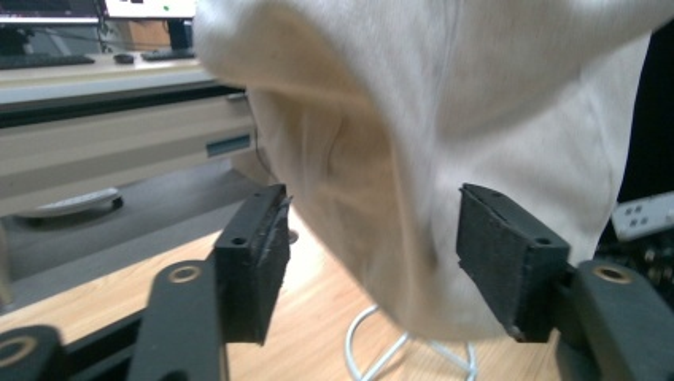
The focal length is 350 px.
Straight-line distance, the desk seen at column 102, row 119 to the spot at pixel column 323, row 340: one thousand two hundred ten millimetres.
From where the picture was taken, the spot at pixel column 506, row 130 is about one hundred forty-two millimetres away.
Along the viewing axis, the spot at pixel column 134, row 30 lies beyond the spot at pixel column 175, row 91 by three hundred fifty-eight millimetres.
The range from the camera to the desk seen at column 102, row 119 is one thousand one hundred eighty-nine millimetres.
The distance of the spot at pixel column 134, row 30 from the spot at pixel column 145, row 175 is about eight hundred thirty-six millimetres.
